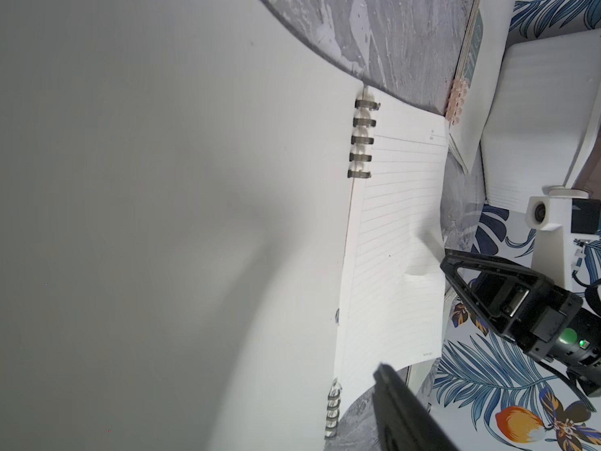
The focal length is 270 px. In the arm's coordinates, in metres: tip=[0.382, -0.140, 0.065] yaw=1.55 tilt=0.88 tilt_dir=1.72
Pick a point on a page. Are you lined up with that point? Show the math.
Page: pixel (392, 288)
Going straight down, the gripper lands at: (226, 318)
Error right in the image ~ 0.186 m
Error up in the image ~ -0.070 m (measured parallel to the ground, though from here the point appears above the landing spot)
Image right, in the arm's axes = (cos(yaw), sin(yaw)) = (cos(1.55), sin(1.55)) = (0.021, 1.000)
Image up, in the arm's axes = (-sin(yaw), cos(yaw)) = (-1.000, 0.021)
Move = error right * image right + error up * image up = 0.186 * (0.021, 1.000) + (-0.070) * (-1.000, 0.021) = (0.074, 0.185) m
New position = tip + move = (0.382, -0.140) + (0.074, 0.185) = (0.456, 0.045) m
Distance to move = sqrt(0.074**2 + 0.185**2) = 0.199 m
Lined up (within 0.02 m)? 0.199 >= 0.02, so no
